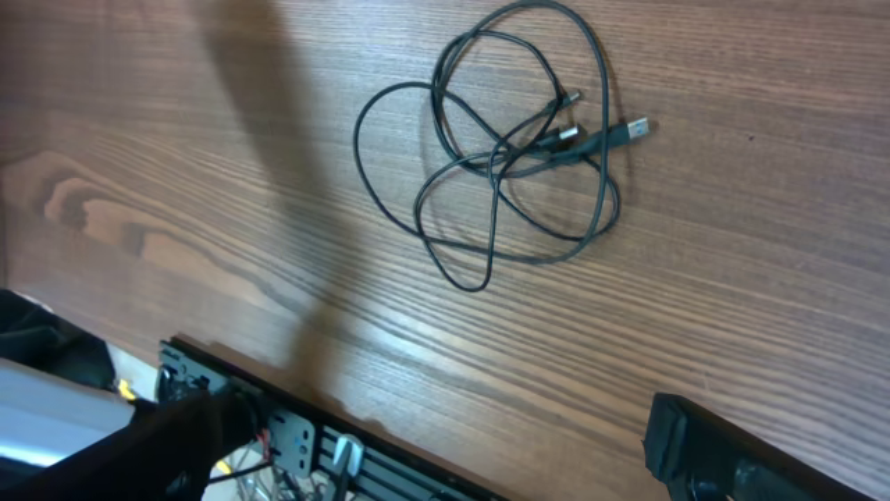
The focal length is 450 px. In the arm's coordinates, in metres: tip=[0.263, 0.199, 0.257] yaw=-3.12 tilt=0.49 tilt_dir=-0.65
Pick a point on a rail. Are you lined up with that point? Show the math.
Rail: at (278, 426)
Going straight down, the gripper lands at: (578, 255)
Error right in the image: about -0.282 m
Error up in the image: about -0.189 m
Image right, in the arm's axes = (cos(yaw), sin(yaw)) = (cos(-3.12), sin(-3.12)) = (-1.000, -0.022)
Image up, in the arm's axes = (-sin(yaw), cos(yaw)) = (0.022, -1.000)
Move = error right * image right + error up * image up = -0.282 * (-1.000, -0.022) + (-0.189) * (0.022, -1.000) = (0.278, 0.195) m
New position = tip + move = (0.263, 0.199) + (0.278, 0.195) = (0.541, 0.394) m
Distance to move = sqrt(0.278^2 + 0.195^2) = 0.340 m
Lined up (within 0.02 m)? 0.340 >= 0.02, so no
